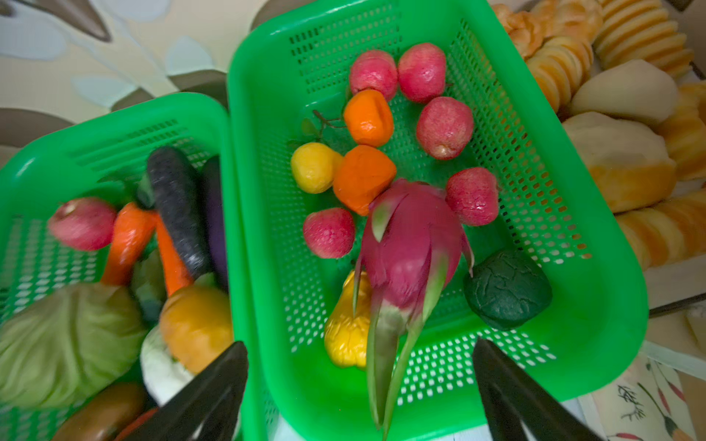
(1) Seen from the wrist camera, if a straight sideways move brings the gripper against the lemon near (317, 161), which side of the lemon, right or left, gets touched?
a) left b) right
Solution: b
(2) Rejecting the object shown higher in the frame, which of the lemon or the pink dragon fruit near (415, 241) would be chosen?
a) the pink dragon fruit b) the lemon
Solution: a
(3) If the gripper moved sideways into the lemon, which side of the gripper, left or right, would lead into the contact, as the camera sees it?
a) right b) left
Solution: b
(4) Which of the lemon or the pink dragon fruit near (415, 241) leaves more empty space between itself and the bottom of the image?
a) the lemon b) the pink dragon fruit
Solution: a
